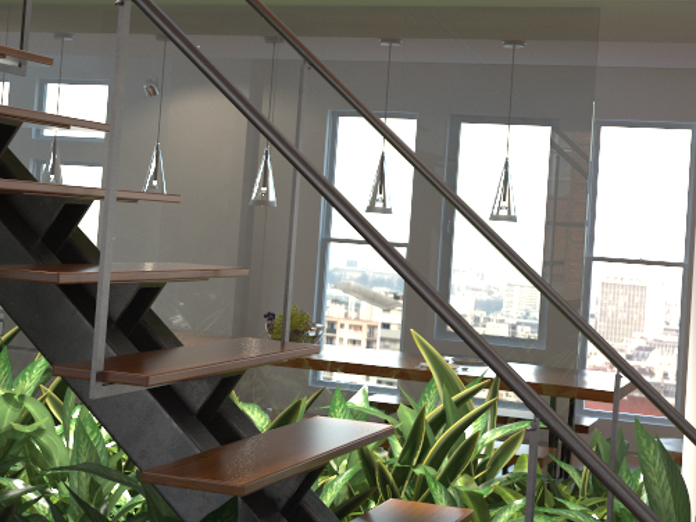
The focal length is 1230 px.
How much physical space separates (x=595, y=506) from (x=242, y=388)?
4.85ft

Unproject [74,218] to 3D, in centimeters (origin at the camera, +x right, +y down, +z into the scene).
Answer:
(-60, -10, 277)

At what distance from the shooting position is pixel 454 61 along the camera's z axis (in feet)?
14.2

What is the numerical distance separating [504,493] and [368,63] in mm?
1689

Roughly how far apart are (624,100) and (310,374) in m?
4.86

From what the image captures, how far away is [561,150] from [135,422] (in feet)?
7.01

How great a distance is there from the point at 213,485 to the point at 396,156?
7.84 feet

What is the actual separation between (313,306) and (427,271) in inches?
17.9

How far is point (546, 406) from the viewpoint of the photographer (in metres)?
1.93

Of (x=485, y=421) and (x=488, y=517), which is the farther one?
(x=485, y=421)

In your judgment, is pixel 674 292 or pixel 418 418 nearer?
pixel 418 418

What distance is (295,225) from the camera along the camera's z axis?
2961 mm

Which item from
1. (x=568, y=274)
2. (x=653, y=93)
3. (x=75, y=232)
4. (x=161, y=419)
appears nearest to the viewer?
(x=161, y=419)

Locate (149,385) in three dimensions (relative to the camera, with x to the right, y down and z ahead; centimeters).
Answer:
(-35, 22, 222)

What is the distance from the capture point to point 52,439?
3.64 metres

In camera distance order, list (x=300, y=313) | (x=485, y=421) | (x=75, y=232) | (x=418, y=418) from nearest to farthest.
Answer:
1. (x=75, y=232)
2. (x=418, y=418)
3. (x=485, y=421)
4. (x=300, y=313)

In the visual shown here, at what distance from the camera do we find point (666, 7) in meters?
4.03

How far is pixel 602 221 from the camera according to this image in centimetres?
881

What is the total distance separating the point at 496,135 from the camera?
4.26 metres

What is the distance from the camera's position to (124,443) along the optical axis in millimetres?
2522

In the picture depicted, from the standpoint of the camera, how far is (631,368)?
2.66 meters

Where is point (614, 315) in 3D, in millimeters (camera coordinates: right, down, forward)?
(1907, 393, 8747)

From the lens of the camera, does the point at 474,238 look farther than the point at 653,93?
No
